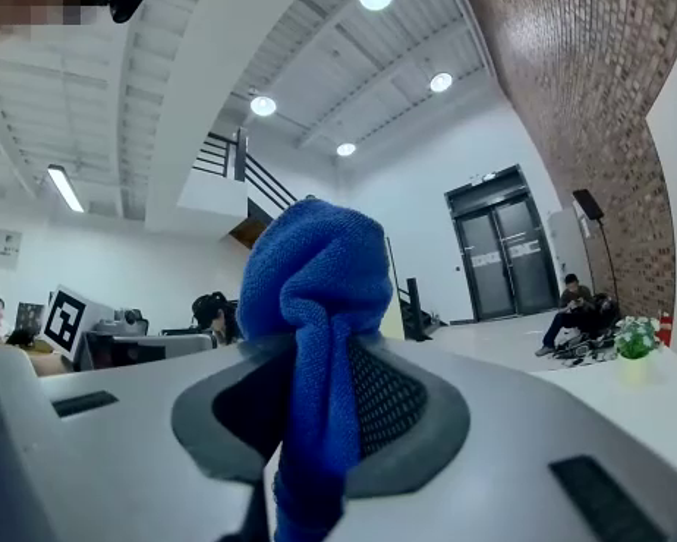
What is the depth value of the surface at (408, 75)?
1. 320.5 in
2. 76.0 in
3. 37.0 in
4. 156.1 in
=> 4.
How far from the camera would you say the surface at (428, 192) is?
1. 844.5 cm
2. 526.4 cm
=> 2.
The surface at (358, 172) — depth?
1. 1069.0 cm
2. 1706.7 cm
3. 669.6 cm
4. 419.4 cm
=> 3.
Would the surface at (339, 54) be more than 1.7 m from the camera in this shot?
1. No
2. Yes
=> 2.
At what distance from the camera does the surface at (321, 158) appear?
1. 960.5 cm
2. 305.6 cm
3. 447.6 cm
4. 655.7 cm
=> 4.
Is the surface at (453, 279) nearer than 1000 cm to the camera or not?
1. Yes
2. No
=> 1.
